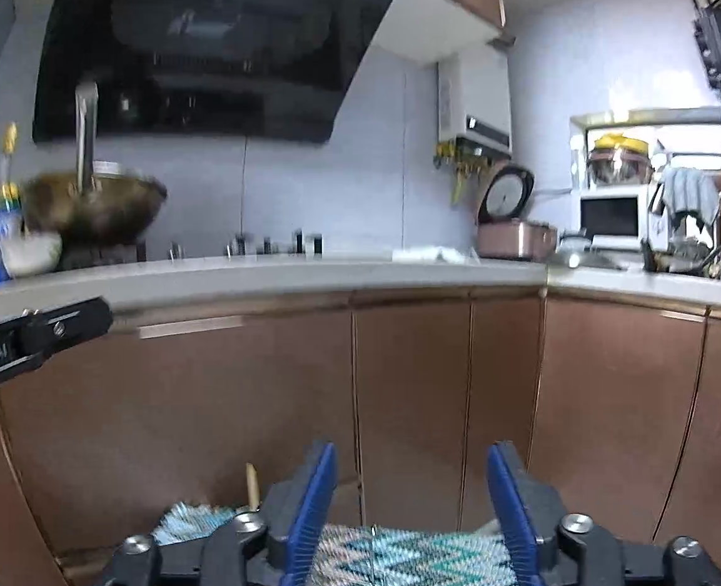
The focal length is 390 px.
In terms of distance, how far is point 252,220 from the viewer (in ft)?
3.566

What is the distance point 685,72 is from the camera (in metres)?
0.911

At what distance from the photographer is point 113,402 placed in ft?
1.355

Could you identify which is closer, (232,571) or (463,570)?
(232,571)

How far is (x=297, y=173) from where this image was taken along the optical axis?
1153 millimetres

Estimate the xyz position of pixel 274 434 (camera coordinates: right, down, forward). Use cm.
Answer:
(-13.5, 21.0, 54.9)

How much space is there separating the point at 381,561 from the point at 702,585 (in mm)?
401

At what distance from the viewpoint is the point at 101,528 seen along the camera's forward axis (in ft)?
1.265

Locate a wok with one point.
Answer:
(90, 198)

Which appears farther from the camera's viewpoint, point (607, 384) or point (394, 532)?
point (607, 384)

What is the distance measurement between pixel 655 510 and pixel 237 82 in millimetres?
1526

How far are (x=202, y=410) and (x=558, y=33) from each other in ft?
6.554

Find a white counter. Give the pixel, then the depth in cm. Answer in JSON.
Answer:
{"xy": [279, 274], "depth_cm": 53.7}

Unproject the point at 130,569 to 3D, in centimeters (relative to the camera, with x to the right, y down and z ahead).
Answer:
(-5.3, 5.6, 5.6)

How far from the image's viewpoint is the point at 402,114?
1.362m

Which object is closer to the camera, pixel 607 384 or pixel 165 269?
pixel 165 269

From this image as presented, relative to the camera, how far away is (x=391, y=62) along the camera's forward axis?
132.5cm

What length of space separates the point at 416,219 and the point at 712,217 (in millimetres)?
1052

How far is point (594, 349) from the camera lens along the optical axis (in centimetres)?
82.3
